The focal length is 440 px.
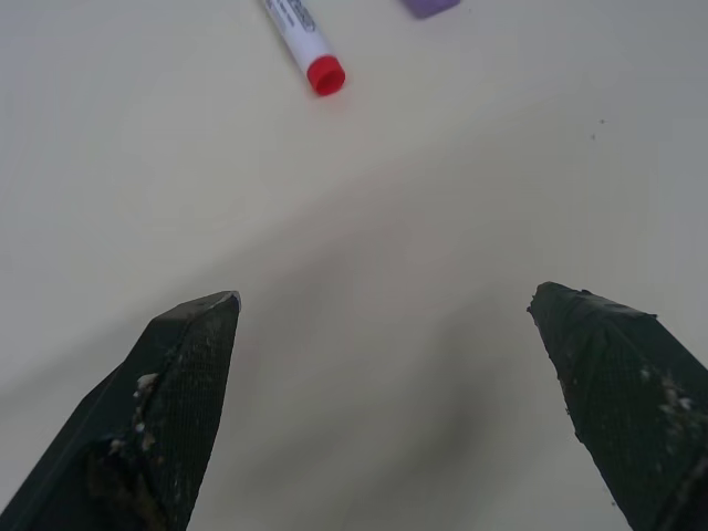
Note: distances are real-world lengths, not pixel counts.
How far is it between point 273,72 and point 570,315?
145mm

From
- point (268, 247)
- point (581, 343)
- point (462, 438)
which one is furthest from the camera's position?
point (268, 247)

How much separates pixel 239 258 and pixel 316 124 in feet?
0.199

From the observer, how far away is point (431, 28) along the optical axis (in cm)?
18.1

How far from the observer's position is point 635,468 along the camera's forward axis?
0.218 ft

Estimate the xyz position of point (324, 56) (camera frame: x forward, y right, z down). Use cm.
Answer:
(16.5, -1.1, -8.0)

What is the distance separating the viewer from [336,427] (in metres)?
0.115

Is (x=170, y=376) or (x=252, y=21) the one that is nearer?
(x=170, y=376)

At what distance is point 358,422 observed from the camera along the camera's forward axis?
0.118m

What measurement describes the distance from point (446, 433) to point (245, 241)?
0.087 metres

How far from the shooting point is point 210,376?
0.265ft

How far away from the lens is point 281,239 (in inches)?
5.85

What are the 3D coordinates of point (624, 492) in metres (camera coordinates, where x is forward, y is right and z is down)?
(0.069, 0.044, 0.036)

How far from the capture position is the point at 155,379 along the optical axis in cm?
6.3

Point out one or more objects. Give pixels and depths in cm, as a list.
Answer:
- red marker (301, 37): 16.9 cm

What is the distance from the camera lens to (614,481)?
72 millimetres

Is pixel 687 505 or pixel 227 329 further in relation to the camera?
pixel 227 329
